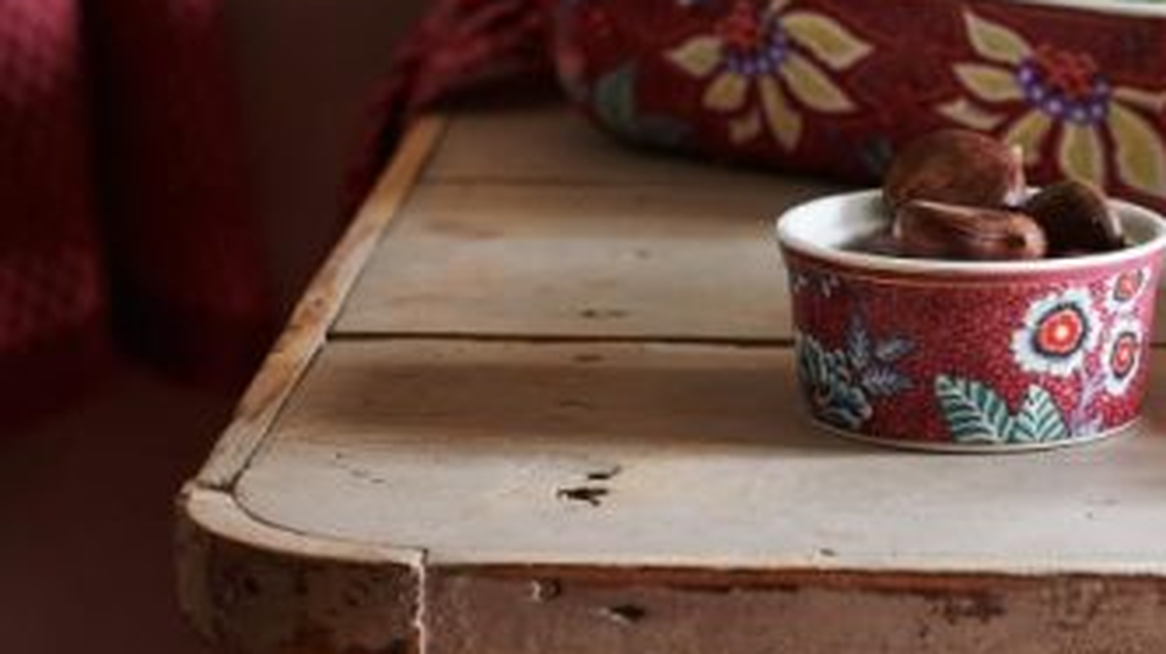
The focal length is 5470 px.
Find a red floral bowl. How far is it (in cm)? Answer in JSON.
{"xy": [968, 333], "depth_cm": 134.0}
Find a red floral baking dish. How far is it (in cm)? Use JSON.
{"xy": [1003, 43], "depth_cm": 152.7}
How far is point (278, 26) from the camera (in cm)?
207.9
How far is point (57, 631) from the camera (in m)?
2.093
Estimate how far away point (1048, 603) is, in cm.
127.0
